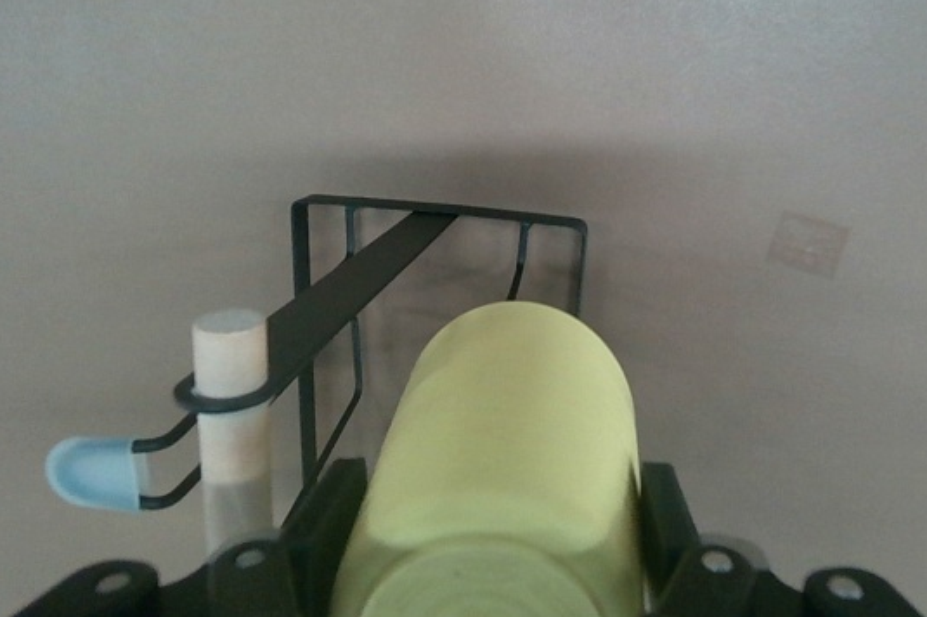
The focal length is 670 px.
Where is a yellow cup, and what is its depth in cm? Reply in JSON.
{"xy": [496, 541], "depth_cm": 10.7}
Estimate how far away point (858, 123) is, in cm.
26.9
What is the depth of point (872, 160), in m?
0.272
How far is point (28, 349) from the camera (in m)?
0.341
